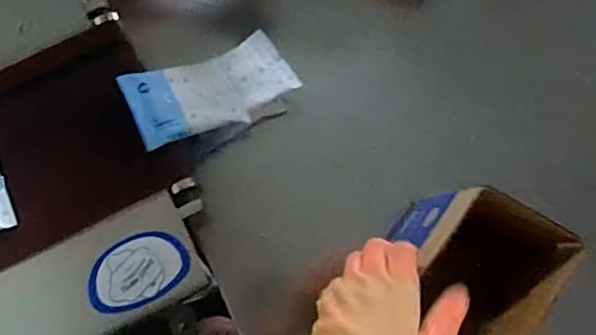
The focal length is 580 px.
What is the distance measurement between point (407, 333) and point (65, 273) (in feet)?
1.071

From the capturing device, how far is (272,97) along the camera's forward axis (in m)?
0.649

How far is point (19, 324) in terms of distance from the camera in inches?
21.81

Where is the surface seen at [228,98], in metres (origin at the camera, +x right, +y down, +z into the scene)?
(-0.080, -0.077, 0.630)

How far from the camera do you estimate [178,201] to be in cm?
58.2

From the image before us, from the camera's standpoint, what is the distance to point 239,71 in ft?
2.142

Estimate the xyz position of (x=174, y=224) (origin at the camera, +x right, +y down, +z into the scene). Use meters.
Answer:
(-0.126, 0.055, 0.575)

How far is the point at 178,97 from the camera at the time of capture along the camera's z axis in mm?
600

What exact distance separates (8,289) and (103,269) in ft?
0.319

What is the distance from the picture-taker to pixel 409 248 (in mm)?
482

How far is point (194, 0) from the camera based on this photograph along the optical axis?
0.816m

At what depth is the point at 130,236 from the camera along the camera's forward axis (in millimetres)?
570

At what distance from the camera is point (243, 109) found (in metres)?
0.635

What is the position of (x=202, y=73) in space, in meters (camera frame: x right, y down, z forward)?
(-0.109, -0.105, 0.629)
